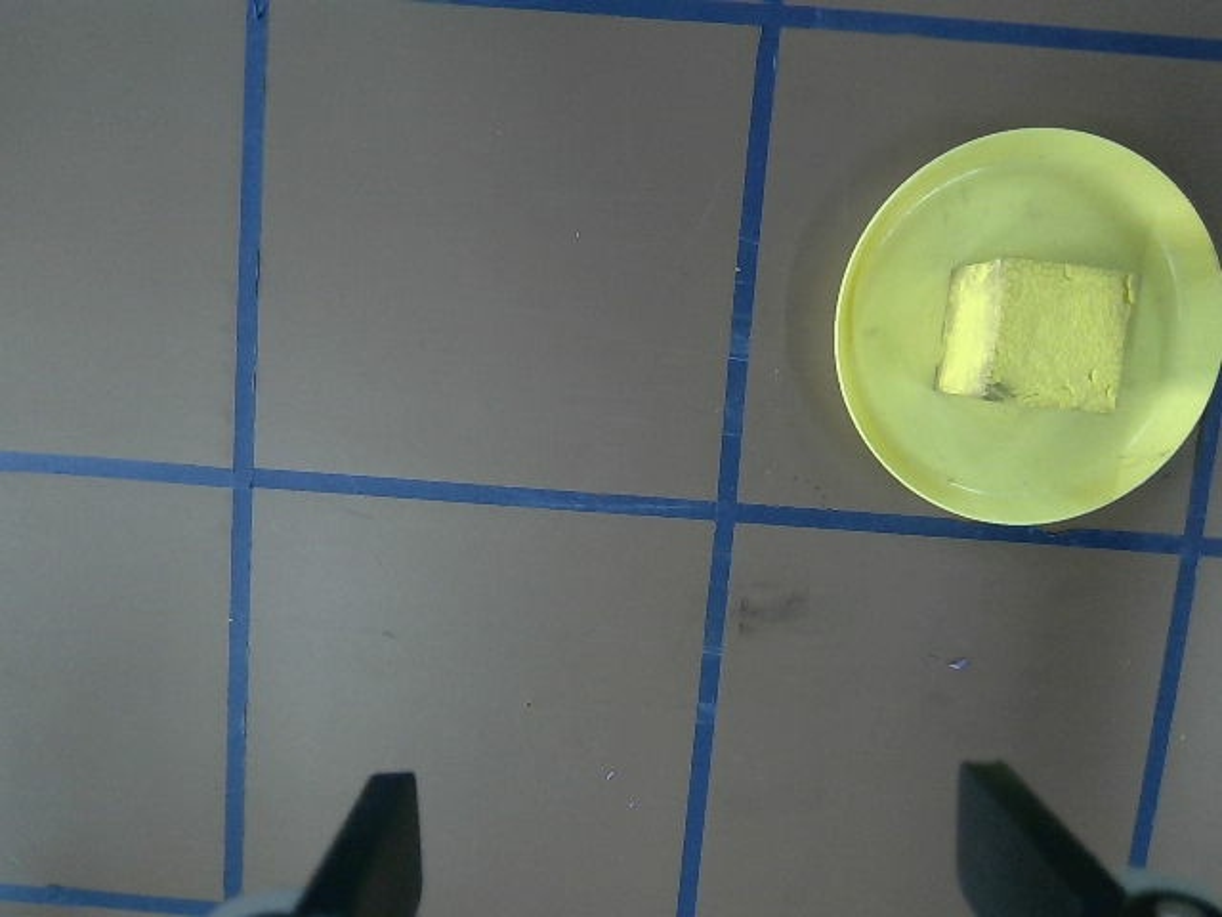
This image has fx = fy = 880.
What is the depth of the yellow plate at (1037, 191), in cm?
41.1
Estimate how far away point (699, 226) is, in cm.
42.7
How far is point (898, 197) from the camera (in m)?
0.412
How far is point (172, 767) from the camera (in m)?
0.466
